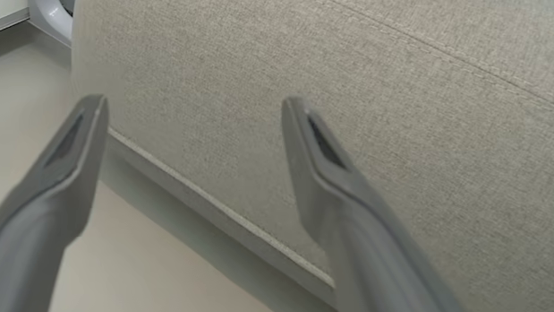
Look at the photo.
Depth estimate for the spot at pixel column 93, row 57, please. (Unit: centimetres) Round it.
37 centimetres.

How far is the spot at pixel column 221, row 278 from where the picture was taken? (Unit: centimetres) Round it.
47 centimetres.

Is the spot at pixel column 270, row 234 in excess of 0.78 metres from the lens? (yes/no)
No.

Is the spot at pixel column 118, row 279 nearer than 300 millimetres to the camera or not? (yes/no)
No.

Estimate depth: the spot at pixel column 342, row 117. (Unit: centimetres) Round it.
30 centimetres.

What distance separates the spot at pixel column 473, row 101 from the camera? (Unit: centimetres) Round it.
28 centimetres.

